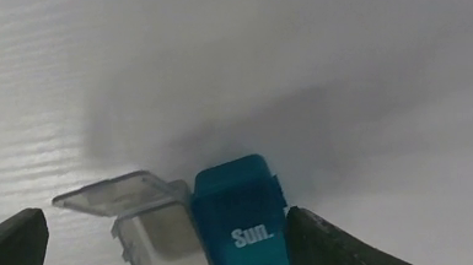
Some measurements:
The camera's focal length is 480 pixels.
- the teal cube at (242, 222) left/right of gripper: right
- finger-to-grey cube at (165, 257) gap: 2.7 centimetres
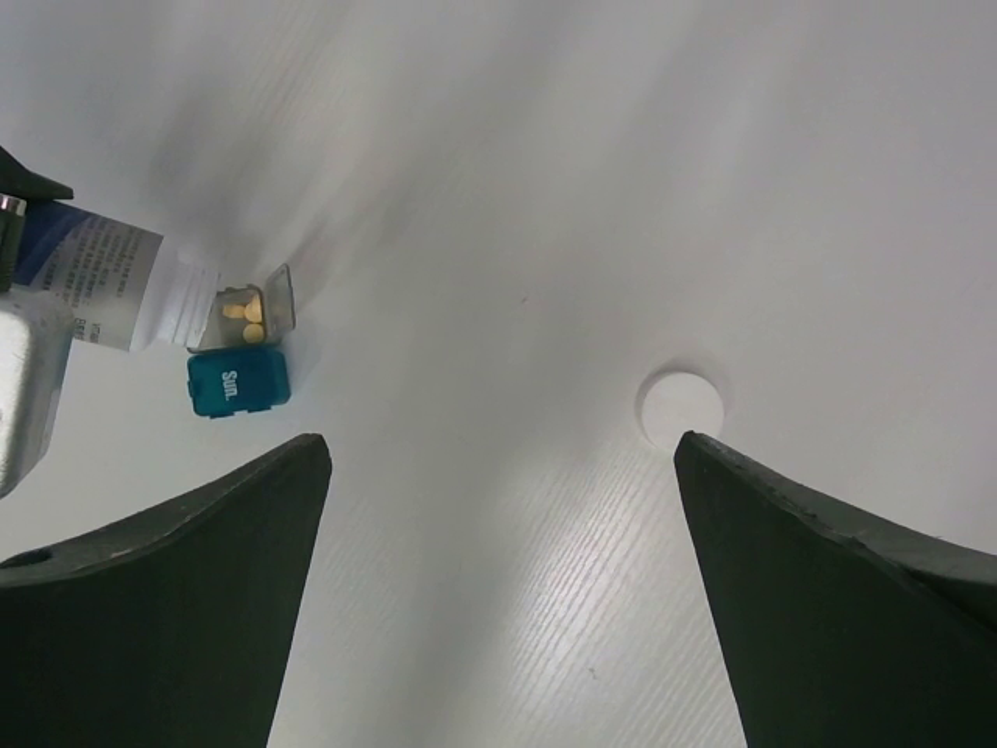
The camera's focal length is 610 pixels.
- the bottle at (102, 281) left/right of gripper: left
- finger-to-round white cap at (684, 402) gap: 16.4 centimetres
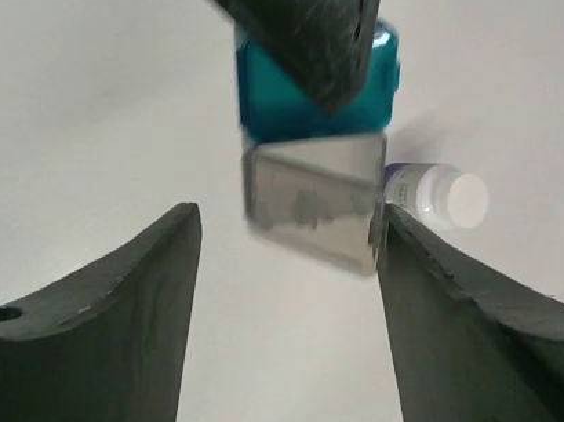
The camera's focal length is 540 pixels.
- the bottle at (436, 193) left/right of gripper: right
